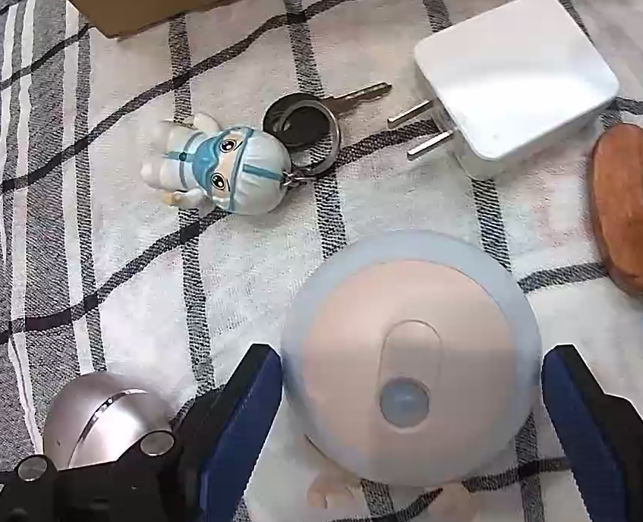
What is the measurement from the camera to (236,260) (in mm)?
153

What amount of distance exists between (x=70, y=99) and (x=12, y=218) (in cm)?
5.8

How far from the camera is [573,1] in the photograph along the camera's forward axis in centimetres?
13.8

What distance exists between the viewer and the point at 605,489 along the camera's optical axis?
0.067 m

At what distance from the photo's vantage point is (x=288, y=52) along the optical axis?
157mm

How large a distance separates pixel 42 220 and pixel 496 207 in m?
0.178

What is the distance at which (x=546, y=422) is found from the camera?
129mm

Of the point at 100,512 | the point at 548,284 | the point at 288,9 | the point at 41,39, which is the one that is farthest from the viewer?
the point at 41,39

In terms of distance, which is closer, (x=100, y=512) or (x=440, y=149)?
(x=100, y=512)

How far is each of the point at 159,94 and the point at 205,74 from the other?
0.021m

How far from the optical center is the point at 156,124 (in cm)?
15.0

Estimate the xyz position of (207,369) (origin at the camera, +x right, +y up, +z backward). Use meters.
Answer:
(-0.039, -0.036, -0.151)

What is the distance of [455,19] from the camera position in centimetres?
14.7

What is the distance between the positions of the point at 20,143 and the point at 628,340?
260 millimetres

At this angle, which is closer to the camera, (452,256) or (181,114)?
(452,256)

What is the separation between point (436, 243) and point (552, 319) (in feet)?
0.162

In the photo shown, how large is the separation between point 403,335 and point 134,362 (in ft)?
0.334

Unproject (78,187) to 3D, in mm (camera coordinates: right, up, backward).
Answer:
(-100, 27, -170)

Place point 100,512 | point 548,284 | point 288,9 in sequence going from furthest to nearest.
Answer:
point 288,9 → point 548,284 → point 100,512

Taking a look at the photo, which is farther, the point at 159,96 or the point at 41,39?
the point at 41,39

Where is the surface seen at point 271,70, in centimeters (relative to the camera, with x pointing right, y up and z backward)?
(-2.0, 6.7, -15.8)

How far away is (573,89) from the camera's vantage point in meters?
0.116

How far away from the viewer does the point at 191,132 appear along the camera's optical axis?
14.5 centimetres
